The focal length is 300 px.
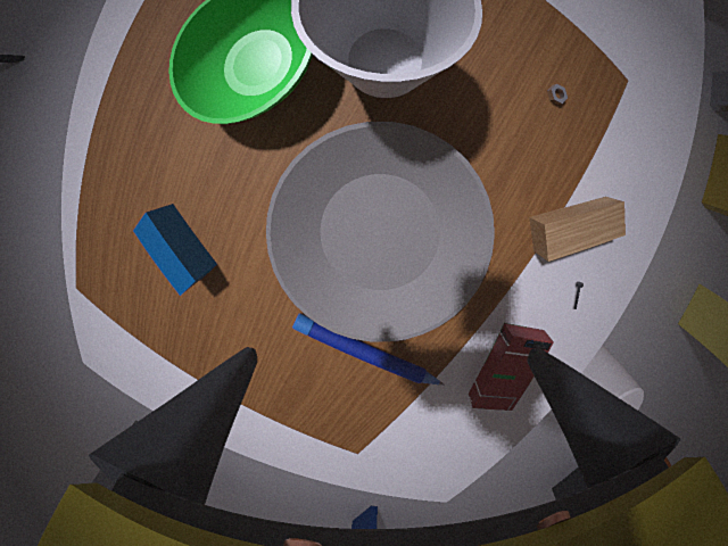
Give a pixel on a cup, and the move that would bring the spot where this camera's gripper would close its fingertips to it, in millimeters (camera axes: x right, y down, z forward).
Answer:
[387,39], offset (5, -175, 69)

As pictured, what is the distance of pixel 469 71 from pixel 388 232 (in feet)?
0.42

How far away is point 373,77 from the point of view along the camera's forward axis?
93 mm

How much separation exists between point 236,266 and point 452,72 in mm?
213

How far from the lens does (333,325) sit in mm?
207

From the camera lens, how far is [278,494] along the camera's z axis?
1.77 m

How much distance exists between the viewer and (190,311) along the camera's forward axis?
238mm

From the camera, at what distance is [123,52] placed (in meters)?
0.15

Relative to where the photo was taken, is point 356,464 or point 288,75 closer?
point 288,75

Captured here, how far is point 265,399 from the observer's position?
273 millimetres

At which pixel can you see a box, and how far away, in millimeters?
[507, 367], 218 millimeters

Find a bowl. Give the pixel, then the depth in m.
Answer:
(237, 59), 0.156 m

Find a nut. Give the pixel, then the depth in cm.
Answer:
(560, 91), 15.1 cm

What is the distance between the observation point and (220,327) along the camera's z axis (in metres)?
0.24

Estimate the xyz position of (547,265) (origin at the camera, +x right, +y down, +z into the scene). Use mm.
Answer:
(147, -6, 205)

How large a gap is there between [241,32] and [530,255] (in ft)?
0.88

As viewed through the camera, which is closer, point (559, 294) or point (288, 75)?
point (288, 75)

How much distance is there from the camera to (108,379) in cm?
30.2

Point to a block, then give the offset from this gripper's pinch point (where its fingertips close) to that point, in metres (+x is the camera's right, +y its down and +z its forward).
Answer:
(577, 228), offset (0.139, -0.056, 0.088)

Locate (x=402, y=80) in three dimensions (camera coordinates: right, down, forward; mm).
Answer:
(14, -71, 93)

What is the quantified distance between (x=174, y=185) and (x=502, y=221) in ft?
0.83

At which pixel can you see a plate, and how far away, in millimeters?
[380,231], 198 millimeters
